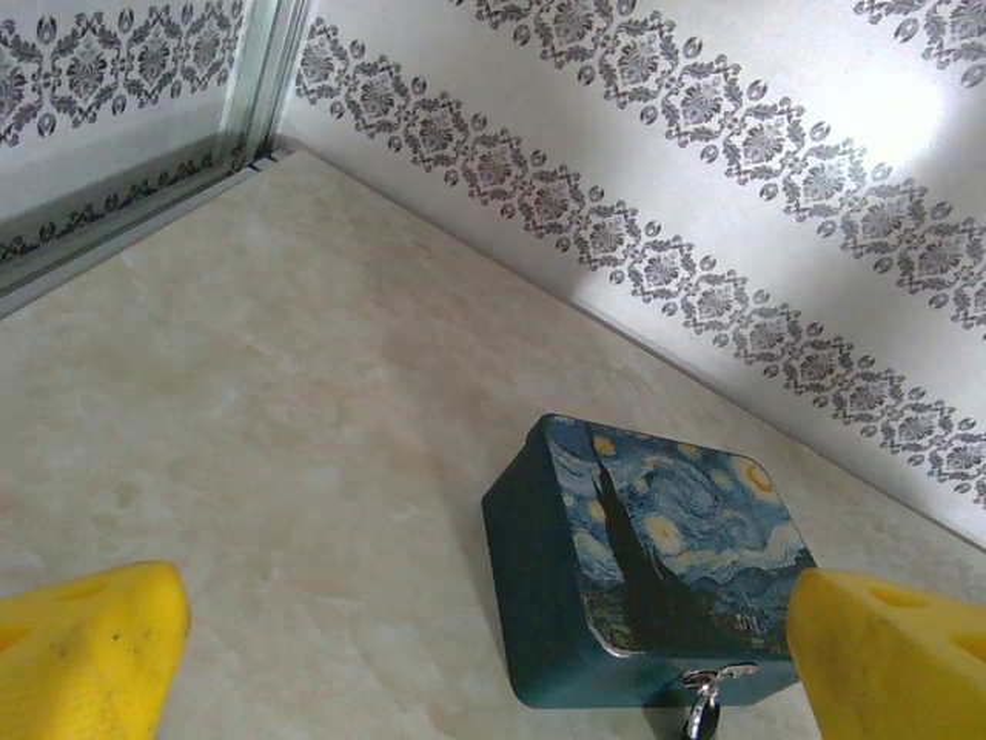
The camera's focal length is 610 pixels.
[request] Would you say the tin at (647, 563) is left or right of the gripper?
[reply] Right, that's it.
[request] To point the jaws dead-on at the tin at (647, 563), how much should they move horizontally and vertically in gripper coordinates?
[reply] It's 7.6 centimetres to the right and 13.4 centimetres down.
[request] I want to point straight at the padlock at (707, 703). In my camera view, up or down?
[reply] Down, in its own frame.
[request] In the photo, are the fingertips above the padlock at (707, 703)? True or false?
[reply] True.
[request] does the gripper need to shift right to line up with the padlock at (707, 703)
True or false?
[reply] true
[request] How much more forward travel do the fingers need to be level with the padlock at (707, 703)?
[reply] Roughly 12.4 centimetres.
